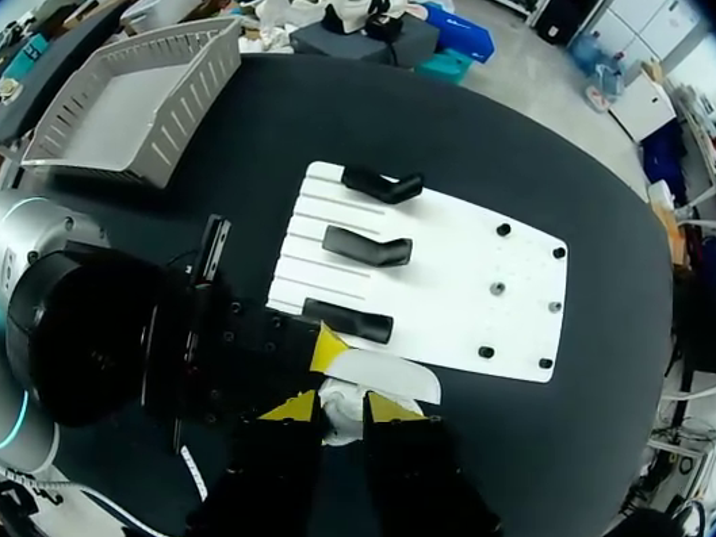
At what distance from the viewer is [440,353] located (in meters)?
0.237

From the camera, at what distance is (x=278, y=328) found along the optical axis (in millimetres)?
119

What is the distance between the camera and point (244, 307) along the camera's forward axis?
0.397 ft

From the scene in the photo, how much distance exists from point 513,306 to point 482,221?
0.089 metres

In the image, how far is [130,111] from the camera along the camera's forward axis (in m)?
0.278

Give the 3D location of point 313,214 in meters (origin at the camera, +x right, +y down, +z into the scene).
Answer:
(-0.040, -0.049, 0.252)

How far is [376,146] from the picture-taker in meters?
0.280

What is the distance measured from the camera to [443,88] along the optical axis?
1.011 ft

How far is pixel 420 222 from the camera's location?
0.257 metres

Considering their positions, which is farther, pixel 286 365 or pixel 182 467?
pixel 182 467

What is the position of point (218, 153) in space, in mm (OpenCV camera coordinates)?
(-150, -129, 268)

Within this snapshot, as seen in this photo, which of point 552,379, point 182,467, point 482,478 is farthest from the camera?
point 552,379

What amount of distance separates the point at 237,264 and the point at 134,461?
273 mm

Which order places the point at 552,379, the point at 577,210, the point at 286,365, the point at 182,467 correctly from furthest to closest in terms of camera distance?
the point at 577,210
the point at 552,379
the point at 182,467
the point at 286,365

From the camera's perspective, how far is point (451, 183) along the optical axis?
0.911 ft

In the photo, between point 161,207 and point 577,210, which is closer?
point 161,207

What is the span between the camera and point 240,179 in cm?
26.3

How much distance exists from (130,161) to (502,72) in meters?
2.022

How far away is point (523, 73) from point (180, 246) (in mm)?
2199

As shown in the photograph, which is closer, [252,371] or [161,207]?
[252,371]

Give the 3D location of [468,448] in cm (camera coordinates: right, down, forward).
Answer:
(11.4, 17.7, 22.9)

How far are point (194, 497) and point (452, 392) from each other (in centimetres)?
29.9

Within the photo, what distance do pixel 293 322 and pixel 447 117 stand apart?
0.305 meters
